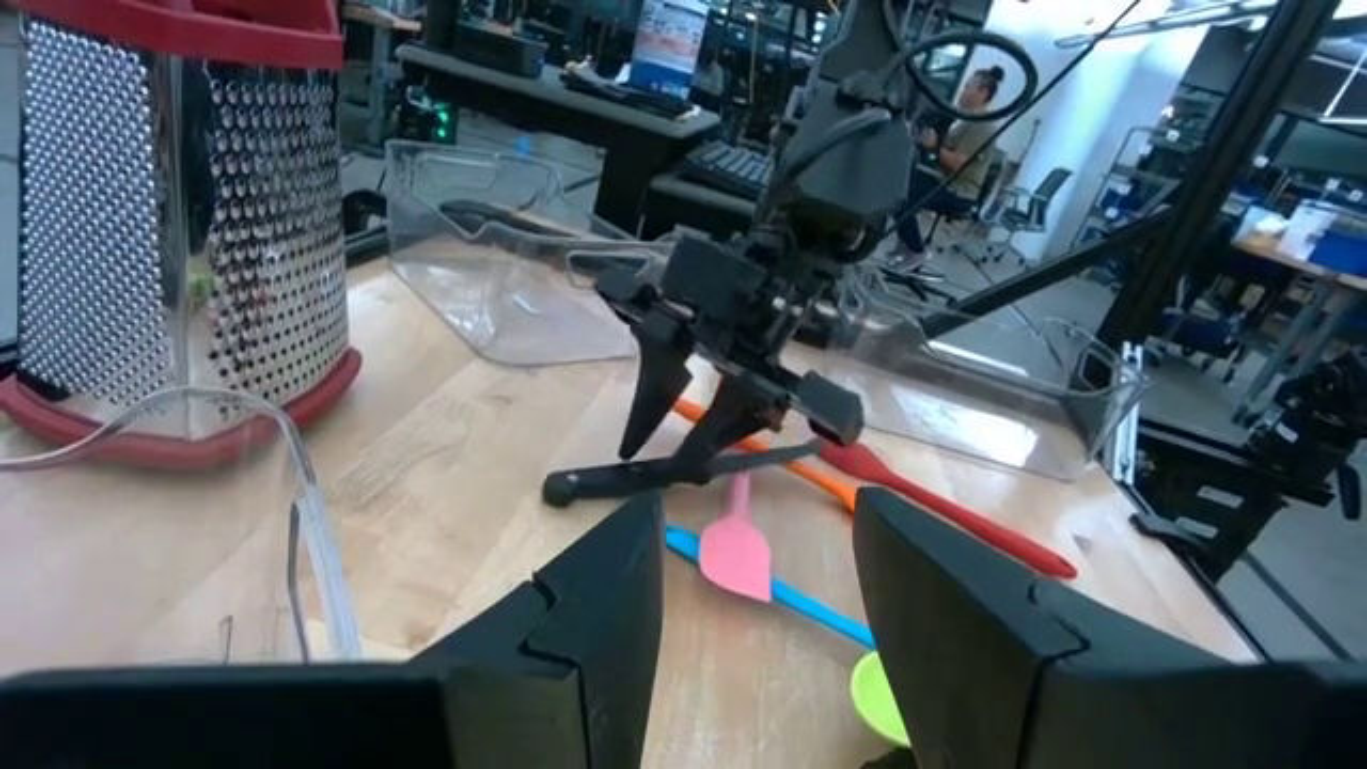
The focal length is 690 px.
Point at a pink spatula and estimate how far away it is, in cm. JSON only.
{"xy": [733, 554], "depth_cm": 35.7}
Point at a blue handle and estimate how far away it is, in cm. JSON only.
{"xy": [680, 541], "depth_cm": 37.0}
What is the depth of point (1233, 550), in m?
0.753
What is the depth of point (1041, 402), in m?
0.723
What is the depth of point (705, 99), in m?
1.365
